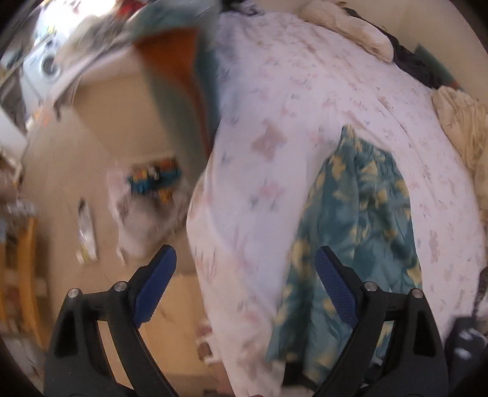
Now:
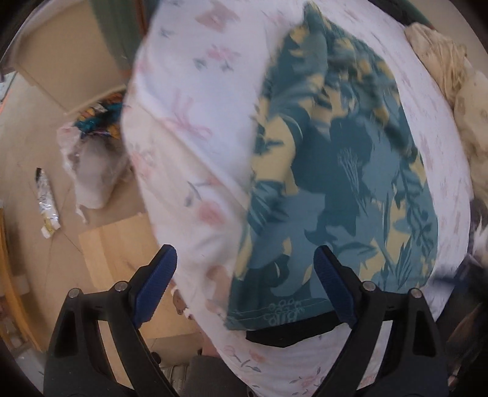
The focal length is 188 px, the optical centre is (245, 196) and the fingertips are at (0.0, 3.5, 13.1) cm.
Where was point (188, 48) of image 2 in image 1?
[244, 181]
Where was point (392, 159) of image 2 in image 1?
[394, 268]
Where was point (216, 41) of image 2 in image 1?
[267, 173]
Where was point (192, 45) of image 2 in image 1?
[248, 178]
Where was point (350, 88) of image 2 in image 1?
[367, 216]
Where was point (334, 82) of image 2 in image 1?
[354, 215]
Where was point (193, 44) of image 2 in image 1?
[249, 177]
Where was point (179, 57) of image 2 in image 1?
[238, 192]
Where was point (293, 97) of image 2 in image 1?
[321, 237]
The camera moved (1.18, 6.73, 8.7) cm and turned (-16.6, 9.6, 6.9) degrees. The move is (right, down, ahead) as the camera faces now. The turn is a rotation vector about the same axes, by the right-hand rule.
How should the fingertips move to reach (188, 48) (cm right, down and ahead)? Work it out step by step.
Match in image 1: (244, 181)
Lens distortion: too large to triangulate
Depth by eye ≈ 14.4 cm
Right of the camera ≈ -5.9 cm
Down from the camera ≈ -15.5 cm
Offset = (right, down, depth) - fingertips = (-5.9, -15.5, 14.4) - (0.0, 3.5, 13.1) = (-5.9, -19.0, 1.3) cm
If I closed now, would that point be between the fingertips? no
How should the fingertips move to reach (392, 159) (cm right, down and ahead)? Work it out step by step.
Match in image 1: (394, 268)
Lens distortion: too large to triangulate
Depth by eye ≈ 16.7 cm
Right of the camera ≈ 17.2 cm
Down from the camera ≈ -4.3 cm
Offset = (right, down, depth) - fingertips = (17.2, -4.3, 16.7) - (0.0, 3.5, 13.1) = (17.2, -7.8, 3.6) cm
If I closed now, would that point be between the fingertips? no
